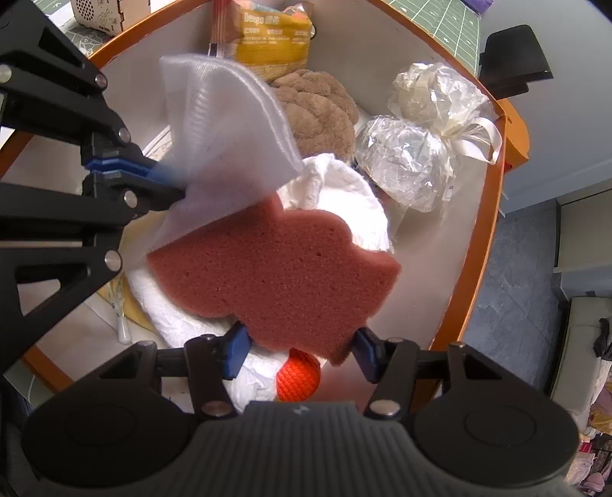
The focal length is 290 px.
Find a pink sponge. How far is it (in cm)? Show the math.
Pixel: (292, 275)
Edge pixels: (194, 231), (372, 315)
Span in pixels = √((372 − 194)² + (315 − 231)²) = 197 px
Real span ≈ 9.3 cm
Depth = focal length × real span / span in pixels = 290 × 9.3 / 197 = 13.7 cm
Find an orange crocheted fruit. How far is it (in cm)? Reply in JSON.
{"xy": [298, 378], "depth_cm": 16.0}
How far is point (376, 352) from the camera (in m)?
0.10
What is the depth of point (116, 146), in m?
0.09
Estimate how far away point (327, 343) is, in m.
0.14
